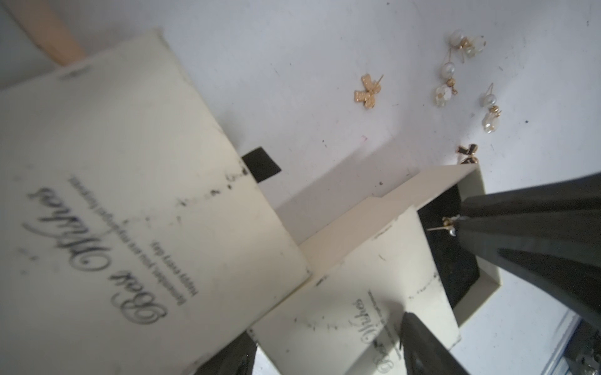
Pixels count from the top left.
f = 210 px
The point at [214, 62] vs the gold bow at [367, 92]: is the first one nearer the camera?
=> yes
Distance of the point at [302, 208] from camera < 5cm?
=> no
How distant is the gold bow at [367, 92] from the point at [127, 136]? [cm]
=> 10.8cm
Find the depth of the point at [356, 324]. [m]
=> 0.088m
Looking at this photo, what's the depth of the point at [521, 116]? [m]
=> 0.170m
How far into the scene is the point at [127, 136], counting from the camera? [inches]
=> 2.2in
